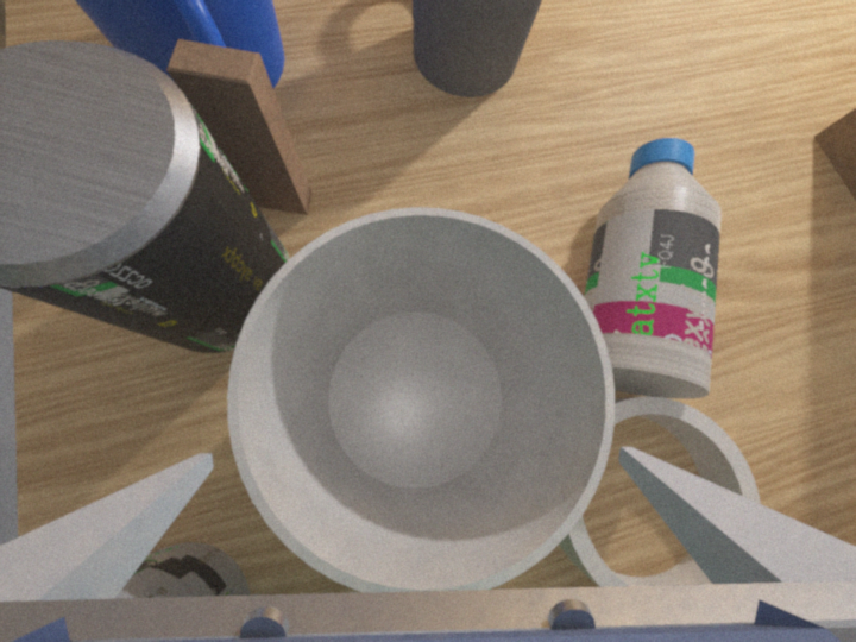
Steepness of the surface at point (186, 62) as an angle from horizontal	0 degrees
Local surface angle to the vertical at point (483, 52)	3 degrees
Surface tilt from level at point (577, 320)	89 degrees
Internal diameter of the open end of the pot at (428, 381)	11 centimeters
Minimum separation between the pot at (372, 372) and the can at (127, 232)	2 centimeters
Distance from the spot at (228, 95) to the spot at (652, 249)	18 centimeters
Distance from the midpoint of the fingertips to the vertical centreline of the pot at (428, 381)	2 centimeters
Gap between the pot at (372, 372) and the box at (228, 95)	6 centimeters
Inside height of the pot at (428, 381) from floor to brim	8 centimeters
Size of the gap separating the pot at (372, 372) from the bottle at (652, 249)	2 centimeters
